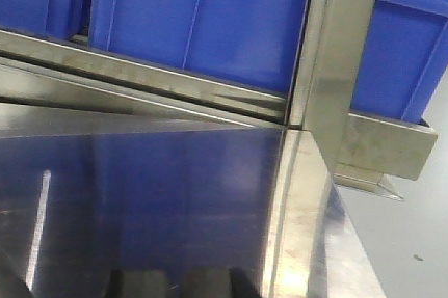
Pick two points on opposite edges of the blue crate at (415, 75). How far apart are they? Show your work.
Physical size ≈ 15.5 cm
Opposite edges: (405, 120), (434, 0)
Apparent size = √((434 - 405)² + (120 - 0)²) = 123 px
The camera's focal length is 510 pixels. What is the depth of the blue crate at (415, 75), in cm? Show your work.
Depth = focal length · physical size / apparent size = 510 · 15.5 / 123 = 64.3 cm
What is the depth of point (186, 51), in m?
0.618
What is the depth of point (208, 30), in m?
0.607
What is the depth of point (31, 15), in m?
0.670
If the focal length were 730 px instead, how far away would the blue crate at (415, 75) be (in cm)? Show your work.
Depth = focal length · physical size / apparent size = 730 · 15.5 / 123 = 92.0 cm
